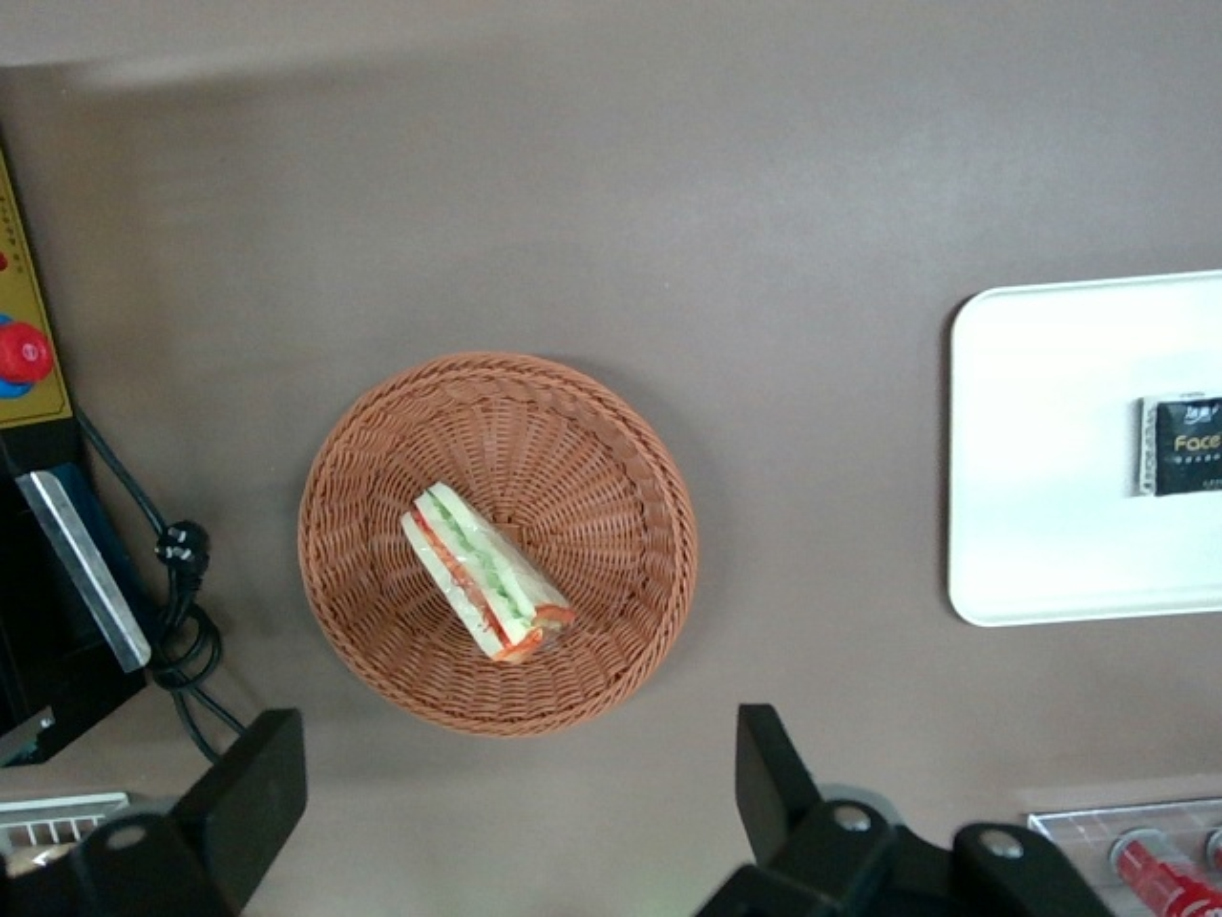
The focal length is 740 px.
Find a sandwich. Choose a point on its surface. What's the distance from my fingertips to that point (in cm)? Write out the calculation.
Where the fingertips would meet: pixel (561, 705), depth ≈ 16.3 cm
Sandwich: pixel (482, 572), depth ≈ 50.6 cm
Ahead = object depth − fingertip depth = 50.6 − 16.3 = 34.3 cm
Right of the fingertips ≈ -7.9 cm
Down from the fingertips ≈ 1.8 cm
Total distance = √(ahead² + right² + down²) = √(34.3² + (-7.9)² + 1.8²) = 35.2 cm
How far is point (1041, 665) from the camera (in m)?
0.610
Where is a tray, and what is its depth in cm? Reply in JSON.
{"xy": [1053, 459], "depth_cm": 57.4}
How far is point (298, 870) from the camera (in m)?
0.666
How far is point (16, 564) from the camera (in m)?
0.494
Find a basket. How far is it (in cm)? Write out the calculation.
Pixel: (613, 459)
Edge pixels: (312, 606), (681, 483)
Apparent size = √((681 − 312)² + (606 − 483)²) = 389 px
Real size ≈ 29.0 cm
Distance = focal length × real size / apparent size = 740 × 29.0 / 389 = 55.2 cm
